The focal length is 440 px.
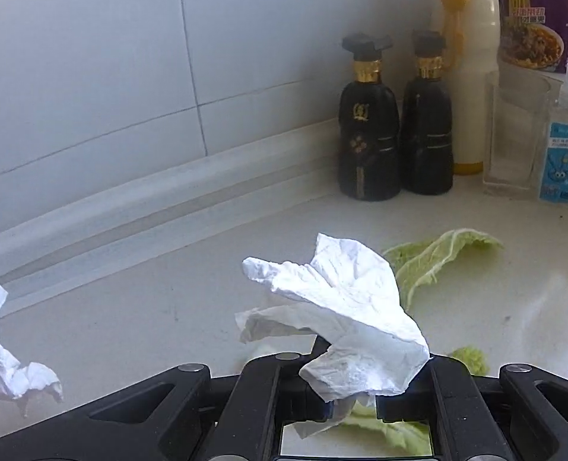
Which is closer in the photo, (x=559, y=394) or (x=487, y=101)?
(x=559, y=394)

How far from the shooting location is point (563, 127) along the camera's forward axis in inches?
12.54

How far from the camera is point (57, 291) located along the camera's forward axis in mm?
353

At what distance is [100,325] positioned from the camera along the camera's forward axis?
1.033 feet

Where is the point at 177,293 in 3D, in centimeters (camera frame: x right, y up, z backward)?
(-8.3, -4.8, -33.4)

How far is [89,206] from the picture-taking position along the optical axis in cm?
35.5

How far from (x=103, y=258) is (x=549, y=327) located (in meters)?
0.358

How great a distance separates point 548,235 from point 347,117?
0.671 ft

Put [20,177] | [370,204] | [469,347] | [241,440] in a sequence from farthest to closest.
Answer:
1. [370,204]
2. [20,177]
3. [469,347]
4. [241,440]

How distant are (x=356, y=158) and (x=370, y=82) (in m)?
0.070

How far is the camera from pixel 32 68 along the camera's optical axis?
0.947 feet

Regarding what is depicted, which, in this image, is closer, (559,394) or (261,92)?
(559,394)

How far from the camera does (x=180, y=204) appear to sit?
0.389 m

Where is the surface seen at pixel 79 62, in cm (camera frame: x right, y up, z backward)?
(-16.5, 12.8, -30.4)

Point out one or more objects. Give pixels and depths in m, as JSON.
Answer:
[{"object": "bigger crumpled white tissue", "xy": [345, 307], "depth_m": 0.093}]

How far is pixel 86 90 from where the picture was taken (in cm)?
31.8

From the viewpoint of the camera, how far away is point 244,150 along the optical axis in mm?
398

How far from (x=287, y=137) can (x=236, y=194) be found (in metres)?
0.071
